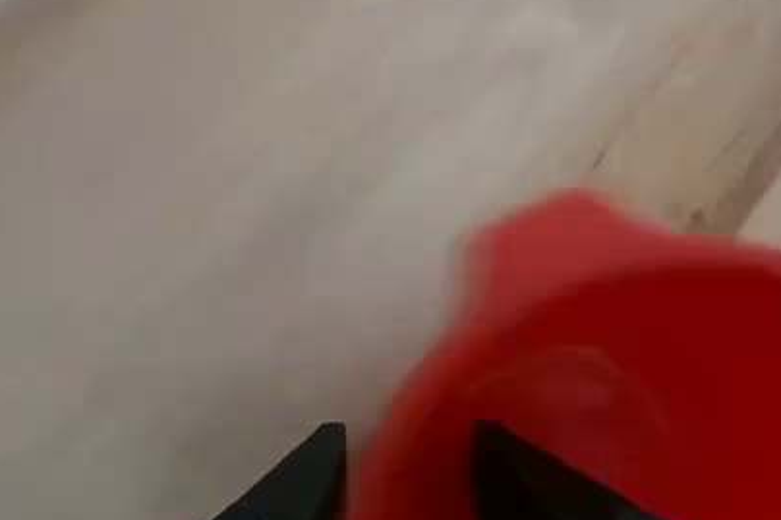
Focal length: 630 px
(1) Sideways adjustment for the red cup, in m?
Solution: 0.054 m right
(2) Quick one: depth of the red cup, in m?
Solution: 0.107 m
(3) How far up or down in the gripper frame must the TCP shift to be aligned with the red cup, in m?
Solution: 0.011 m up
